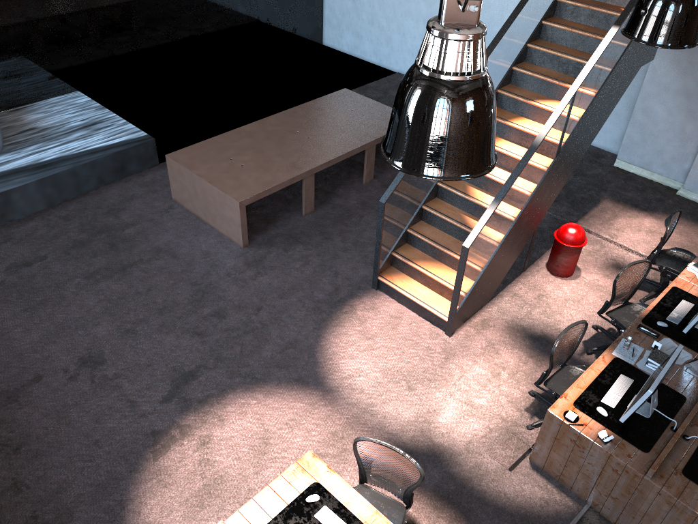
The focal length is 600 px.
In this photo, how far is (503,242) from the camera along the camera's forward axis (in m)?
6.84

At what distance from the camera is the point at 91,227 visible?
8.28m

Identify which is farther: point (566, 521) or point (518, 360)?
point (518, 360)

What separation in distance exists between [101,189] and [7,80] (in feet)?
8.76

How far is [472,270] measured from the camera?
656cm

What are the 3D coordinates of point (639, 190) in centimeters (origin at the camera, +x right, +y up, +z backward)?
(465, 114, -967)

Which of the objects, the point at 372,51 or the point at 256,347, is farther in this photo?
the point at 372,51

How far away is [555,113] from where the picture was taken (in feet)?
20.6

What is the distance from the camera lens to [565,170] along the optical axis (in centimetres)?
725

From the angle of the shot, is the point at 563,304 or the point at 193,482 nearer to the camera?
the point at 193,482

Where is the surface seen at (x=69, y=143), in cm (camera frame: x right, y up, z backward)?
(-423, 179, -916)

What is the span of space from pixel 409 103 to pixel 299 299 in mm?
5378

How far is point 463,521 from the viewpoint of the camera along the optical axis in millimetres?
5178

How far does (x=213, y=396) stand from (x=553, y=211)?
226 inches

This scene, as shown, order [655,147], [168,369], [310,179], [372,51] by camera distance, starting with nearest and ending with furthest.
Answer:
[168,369], [310,179], [655,147], [372,51]

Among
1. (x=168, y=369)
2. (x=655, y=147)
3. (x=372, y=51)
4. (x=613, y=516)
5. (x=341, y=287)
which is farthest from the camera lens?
(x=372, y=51)

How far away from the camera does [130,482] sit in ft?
17.5

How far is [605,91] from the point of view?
7024 mm

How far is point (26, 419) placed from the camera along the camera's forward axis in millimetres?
5802

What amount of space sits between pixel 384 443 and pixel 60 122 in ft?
26.2

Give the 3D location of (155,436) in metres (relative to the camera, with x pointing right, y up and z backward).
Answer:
(-1.83, -1.65, -5.72)

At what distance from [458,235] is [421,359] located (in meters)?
1.60

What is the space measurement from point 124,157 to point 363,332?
4839 mm
